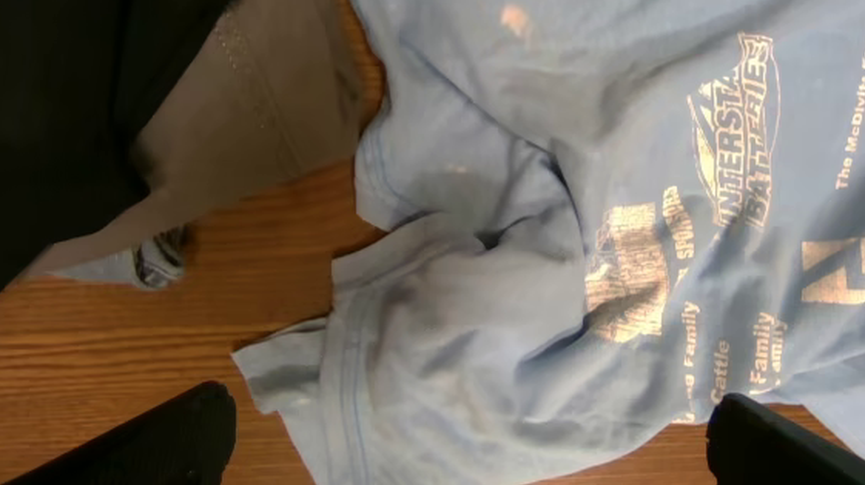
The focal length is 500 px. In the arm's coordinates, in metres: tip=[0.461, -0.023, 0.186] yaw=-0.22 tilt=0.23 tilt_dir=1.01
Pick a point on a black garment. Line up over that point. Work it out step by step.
Black garment: pixel (97, 22)
Spot straight below the gripper: (447, 211)
Offset right in the picture ≈ -0.116 m
Offset up in the picture ≈ 0.083 m
Picture right, in the arm's axes = (cos(yaw), sin(yaw)) = (cos(-0.22), sin(-0.22)) = (0.976, -0.218)
Picture up, in the arm's axes = (-sin(yaw), cos(yaw)) = (0.218, 0.976)
Move = offset right × picture right + offset up × picture up = -0.116 × (0.976, -0.218) + 0.083 × (0.218, 0.976) = (-0.095, 0.106) m
New position = tip + move = (0.461, -0.023) + (-0.095, 0.106) = (0.366, 0.083) m
Distance to move = √((-0.095)² + 0.106²) = 0.142 m
Lined up already (within 0.02 m)? 0.142 ≥ 0.02, so no
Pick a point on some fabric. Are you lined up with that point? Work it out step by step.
Fabric: pixel (663, 165)
Spot straight below the gripper: (447, 211)
Offset right in the picture ≈ 0.122 m
Offset up in the picture ≈ 0.027 m
Picture right, in the arm's axes = (cos(yaw), sin(yaw)) = (cos(-0.22), sin(-0.22)) = (0.976, -0.218)
Picture up, in the arm's axes = (-sin(yaw), cos(yaw)) = (0.218, 0.976)
Move = offset right × picture right + offset up × picture up = 0.122 × (0.976, -0.218) + 0.027 × (0.218, 0.976) = (0.125, 0.000) m
New position = tip + move = (0.461, -0.023) + (0.125, 0.000) = (0.586, -0.023) m
Distance to move = √(0.125² + 0.000²) = 0.125 m
Lined up (within 0.02 m)? 0.125 ≥ 0.02, so no
